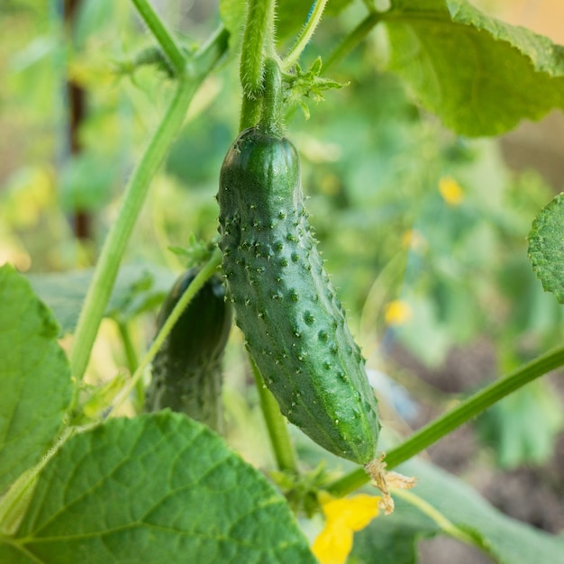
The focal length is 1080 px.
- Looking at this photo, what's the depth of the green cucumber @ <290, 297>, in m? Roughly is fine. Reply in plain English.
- Seen from the camera, the green cucumber @ <290, 297> lies at a depth of 0.32 meters.
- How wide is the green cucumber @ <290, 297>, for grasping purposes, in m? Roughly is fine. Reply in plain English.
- The width across the green cucumber @ <290, 297> works out to 0.03 meters.
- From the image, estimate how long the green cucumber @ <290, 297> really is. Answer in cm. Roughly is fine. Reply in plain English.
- The true length of the green cucumber @ <290, 297>, not its pixel size, is 10 centimeters.
